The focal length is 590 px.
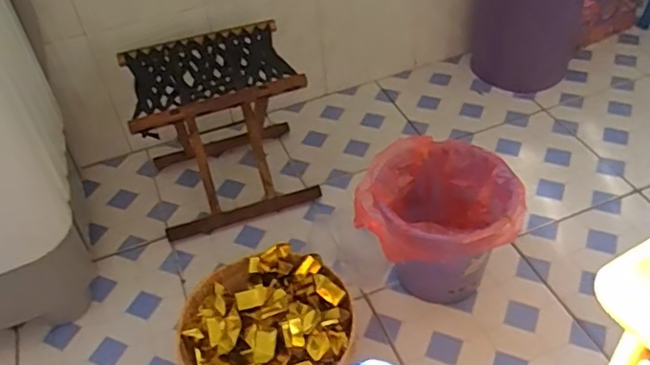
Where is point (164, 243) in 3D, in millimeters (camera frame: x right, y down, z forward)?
(-333, 126, 1238)

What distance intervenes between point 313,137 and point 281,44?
24.5cm

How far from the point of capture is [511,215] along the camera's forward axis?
922 mm

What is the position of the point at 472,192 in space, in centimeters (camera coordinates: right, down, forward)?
(25.3, 1.7, 101.7)

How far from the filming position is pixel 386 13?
148.0 centimetres

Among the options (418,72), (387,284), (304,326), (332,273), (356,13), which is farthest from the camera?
(418,72)

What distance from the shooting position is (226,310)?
983 millimetres

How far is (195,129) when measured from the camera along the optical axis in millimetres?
1222

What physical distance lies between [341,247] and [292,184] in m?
0.277

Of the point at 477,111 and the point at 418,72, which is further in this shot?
the point at 418,72

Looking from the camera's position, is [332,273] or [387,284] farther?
[387,284]

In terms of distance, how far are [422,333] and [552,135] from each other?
63.4cm

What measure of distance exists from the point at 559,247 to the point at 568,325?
181 millimetres

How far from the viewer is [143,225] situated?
127.8 cm

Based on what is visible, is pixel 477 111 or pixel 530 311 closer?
pixel 530 311

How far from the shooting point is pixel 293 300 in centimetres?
95.6

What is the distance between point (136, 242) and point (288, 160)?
0.388 meters

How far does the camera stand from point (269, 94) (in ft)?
3.519

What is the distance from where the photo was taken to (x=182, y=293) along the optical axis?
1145 millimetres

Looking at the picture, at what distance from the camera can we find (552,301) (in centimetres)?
104.6

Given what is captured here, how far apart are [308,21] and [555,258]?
30.28 inches

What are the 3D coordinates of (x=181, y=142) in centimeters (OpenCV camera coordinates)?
(-33.8, -9.3, 139.7)

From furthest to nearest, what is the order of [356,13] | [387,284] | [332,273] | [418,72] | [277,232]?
[418,72], [356,13], [277,232], [387,284], [332,273]
